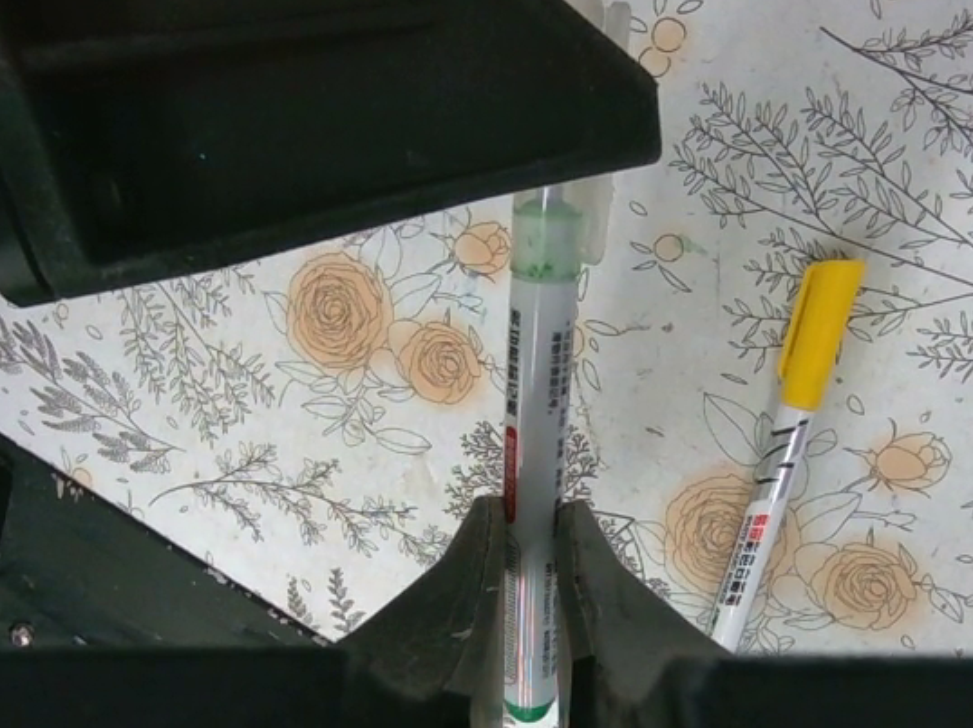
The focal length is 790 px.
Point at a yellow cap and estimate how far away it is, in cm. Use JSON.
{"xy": [832, 279], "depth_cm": 20.7}
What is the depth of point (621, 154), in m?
0.114
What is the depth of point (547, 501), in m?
0.138
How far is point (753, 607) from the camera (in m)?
0.239
